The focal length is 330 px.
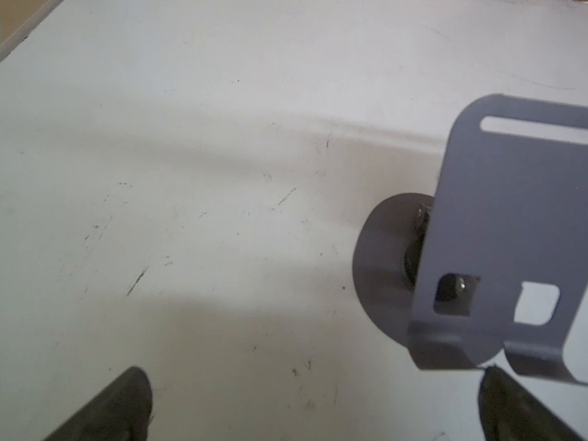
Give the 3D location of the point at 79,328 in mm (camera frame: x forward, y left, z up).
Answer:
(151, 91, -42)

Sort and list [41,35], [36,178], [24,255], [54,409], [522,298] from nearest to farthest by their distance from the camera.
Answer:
1. [522,298]
2. [54,409]
3. [24,255]
4. [36,178]
5. [41,35]

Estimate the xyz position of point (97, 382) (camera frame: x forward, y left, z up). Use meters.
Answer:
(0.141, 0.078, -0.060)

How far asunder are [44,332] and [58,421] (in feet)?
0.113

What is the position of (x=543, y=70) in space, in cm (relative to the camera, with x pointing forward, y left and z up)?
(25.1, -20.7, 11.6)

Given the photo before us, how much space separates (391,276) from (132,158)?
15.6cm

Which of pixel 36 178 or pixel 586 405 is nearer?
pixel 586 405

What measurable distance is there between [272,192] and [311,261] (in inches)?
1.75

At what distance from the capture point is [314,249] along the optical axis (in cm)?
17.0

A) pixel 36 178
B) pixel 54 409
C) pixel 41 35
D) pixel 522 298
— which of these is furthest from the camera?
pixel 41 35

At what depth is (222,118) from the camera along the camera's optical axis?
0.212 meters

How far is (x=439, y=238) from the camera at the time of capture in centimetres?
10.4

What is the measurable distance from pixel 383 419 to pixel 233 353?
67 mm

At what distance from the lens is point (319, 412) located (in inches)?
5.41

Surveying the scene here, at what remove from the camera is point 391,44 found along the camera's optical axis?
259mm

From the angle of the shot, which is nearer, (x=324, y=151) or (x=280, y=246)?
(x=280, y=246)

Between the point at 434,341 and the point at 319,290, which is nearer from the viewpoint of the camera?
the point at 434,341

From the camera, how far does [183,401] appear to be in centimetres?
13.9

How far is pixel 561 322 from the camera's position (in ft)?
0.365

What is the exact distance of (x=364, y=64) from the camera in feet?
0.805

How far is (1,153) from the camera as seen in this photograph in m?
0.193

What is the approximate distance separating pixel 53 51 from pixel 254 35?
14.0 cm
